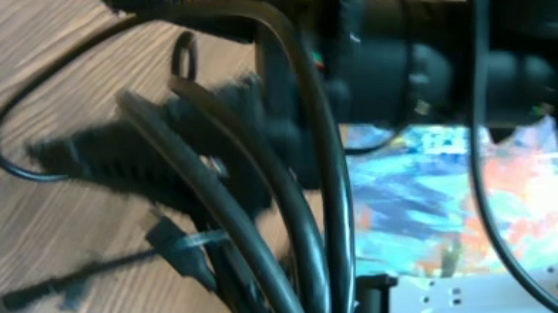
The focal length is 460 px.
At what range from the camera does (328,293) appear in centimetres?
7.6

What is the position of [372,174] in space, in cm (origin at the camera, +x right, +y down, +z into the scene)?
(23.1, 4.4, 112.2)

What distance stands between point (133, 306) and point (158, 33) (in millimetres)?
304

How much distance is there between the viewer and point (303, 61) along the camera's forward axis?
0.334 ft

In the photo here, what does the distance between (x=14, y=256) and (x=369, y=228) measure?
999 millimetres

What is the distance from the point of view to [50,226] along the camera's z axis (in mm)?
391

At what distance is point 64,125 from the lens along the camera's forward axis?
0.43 m

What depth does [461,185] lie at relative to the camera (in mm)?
1076

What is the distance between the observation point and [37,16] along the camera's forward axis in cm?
44.1

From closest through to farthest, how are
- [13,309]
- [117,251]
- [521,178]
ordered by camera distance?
[13,309], [117,251], [521,178]

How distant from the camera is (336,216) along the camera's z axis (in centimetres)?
7.8

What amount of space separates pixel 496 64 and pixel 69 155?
164 mm

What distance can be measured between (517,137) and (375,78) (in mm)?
945

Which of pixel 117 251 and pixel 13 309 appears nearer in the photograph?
pixel 13 309

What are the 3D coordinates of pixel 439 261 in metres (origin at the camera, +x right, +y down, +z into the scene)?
(0.450, 0.294, 1.251)

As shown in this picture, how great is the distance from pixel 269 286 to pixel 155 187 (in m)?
0.11

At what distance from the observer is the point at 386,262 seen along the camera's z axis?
1320mm

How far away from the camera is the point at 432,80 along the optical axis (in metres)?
0.18

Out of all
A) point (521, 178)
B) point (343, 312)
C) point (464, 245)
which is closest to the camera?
point (343, 312)

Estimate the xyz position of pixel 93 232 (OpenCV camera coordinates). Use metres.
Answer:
(-0.159, 0.066, 0.418)

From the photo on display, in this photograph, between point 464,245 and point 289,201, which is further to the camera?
point 464,245

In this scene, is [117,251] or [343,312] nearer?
[343,312]

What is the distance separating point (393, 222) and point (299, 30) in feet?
3.63
